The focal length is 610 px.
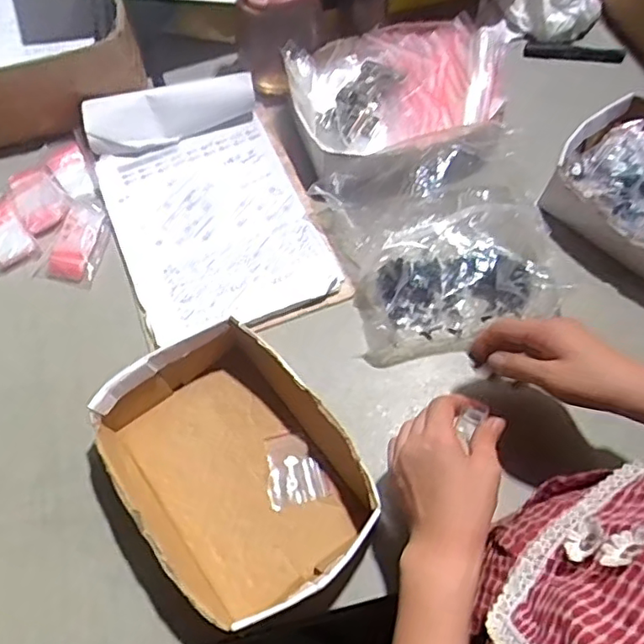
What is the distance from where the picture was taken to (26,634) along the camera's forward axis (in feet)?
1.725

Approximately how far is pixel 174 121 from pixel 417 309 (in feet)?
1.275

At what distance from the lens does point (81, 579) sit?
21.32 inches

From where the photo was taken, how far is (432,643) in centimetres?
41.4

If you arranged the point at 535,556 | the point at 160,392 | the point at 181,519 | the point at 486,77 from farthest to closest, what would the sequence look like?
1. the point at 486,77
2. the point at 160,392
3. the point at 181,519
4. the point at 535,556

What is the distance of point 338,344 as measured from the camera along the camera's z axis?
0.648 meters

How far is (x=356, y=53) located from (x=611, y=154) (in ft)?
1.137

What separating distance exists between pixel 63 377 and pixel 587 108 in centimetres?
77.9

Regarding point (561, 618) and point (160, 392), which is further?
point (160, 392)

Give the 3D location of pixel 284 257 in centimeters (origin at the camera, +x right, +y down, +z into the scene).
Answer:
(-4.2, -7.3, 69.3)

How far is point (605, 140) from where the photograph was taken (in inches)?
28.28

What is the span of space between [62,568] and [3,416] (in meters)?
0.168

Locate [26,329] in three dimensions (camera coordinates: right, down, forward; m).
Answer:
(-0.315, 0.009, 0.651)

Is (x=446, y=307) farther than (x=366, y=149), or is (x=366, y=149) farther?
(x=366, y=149)

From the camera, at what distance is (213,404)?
2.012ft

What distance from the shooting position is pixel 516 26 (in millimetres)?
852

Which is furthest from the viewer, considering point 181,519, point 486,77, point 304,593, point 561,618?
point 486,77

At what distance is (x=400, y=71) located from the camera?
2.500ft

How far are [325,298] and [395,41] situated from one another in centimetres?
37.3

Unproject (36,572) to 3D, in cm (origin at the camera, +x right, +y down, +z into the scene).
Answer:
(-25.8, 22.7, 55.2)

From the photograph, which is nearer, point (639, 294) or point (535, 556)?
point (535, 556)

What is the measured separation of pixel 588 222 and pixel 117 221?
0.531 meters

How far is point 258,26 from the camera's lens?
0.758 metres
